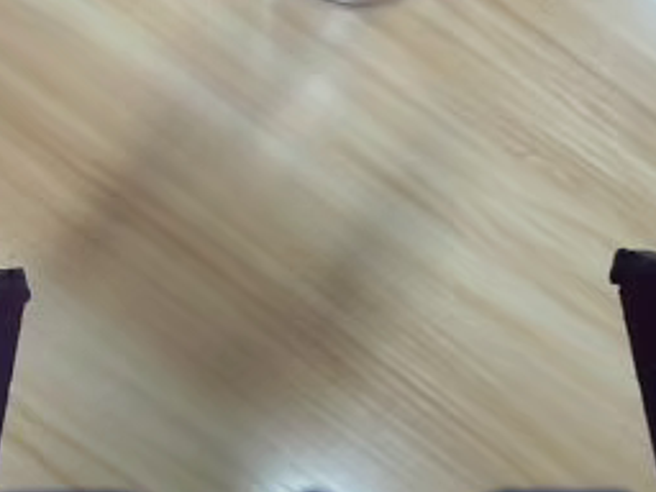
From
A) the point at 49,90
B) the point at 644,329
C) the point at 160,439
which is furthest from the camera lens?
the point at 49,90

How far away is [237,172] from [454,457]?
0.126 m

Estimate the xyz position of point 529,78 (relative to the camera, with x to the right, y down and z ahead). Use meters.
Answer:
(0.076, -0.063, 0.296)

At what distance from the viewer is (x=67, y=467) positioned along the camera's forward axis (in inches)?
9.54

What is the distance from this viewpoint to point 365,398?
0.856 ft

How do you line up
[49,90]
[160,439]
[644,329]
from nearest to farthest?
[644,329] → [160,439] → [49,90]

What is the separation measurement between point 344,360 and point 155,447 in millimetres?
71

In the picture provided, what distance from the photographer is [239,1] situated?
28.6cm

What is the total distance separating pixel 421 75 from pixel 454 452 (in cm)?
13.8

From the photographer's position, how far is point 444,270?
27.5 cm

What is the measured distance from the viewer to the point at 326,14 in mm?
290

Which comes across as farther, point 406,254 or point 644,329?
point 406,254

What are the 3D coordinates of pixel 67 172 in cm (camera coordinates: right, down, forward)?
(-9.0, -2.5, 26.4)

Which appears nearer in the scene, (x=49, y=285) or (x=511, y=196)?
(x=49, y=285)

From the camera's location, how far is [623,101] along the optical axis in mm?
299

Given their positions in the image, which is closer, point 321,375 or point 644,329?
point 644,329

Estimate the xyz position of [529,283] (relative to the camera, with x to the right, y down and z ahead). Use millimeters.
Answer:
(73, 14, 278)

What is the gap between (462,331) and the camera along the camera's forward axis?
0.889ft

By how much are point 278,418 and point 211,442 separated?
2.4cm

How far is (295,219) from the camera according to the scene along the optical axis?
271mm

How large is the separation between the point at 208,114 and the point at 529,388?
0.493 feet

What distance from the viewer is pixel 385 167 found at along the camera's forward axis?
280 mm

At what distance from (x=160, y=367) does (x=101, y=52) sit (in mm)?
114
